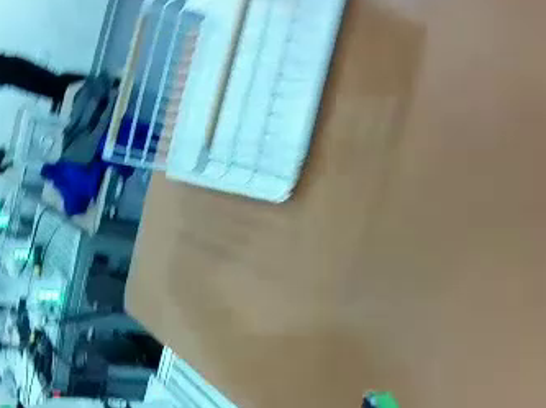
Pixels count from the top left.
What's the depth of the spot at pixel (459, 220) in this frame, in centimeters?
53.1 cm from the camera.
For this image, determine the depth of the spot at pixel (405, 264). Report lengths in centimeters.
57.7 cm from the camera.
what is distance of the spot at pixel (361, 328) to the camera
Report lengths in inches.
Maybe 23.9 in.
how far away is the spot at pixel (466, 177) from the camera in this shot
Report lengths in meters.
0.535 m from the camera.
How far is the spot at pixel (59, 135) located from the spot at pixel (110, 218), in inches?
It's about 32.1 in.
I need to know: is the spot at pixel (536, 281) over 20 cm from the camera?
Yes
